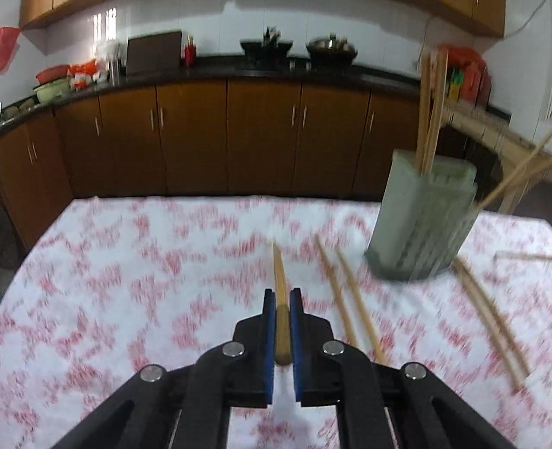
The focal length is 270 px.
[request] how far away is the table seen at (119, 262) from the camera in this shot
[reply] 0.298 metres
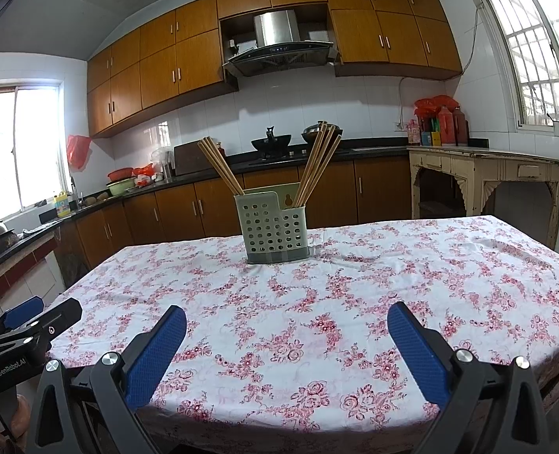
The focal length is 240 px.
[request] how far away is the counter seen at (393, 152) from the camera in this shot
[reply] 1.464 metres
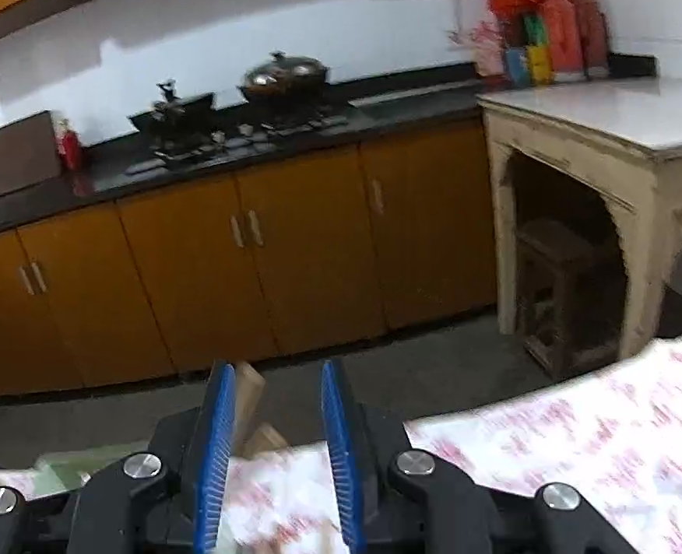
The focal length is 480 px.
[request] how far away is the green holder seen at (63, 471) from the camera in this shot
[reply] 0.311 metres
